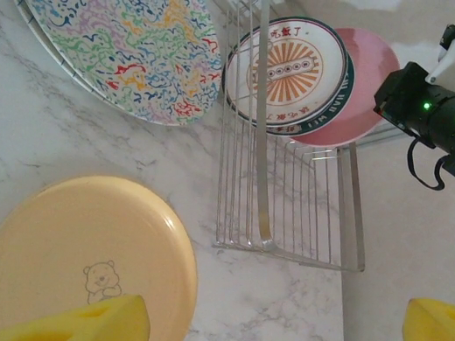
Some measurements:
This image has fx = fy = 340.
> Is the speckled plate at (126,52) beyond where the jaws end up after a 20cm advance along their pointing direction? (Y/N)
Y.
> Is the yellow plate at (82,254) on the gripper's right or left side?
The yellow plate at (82,254)? left.
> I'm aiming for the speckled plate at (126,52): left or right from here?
left
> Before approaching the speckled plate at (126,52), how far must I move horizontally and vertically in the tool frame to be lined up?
Go 16.3cm to the left and 3.8cm up.
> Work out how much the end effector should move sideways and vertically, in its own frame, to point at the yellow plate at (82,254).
It's 17.7cm to the left and 11.6cm down.
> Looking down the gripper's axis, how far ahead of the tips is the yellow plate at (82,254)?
Estimated 17.7cm.
